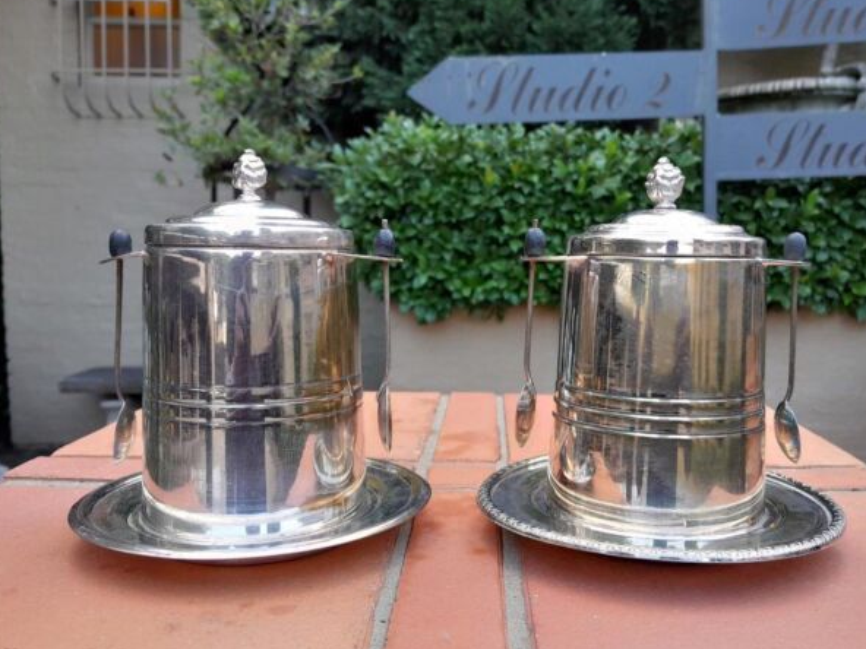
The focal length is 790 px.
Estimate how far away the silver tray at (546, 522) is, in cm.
82.9
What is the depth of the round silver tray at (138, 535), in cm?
79.8
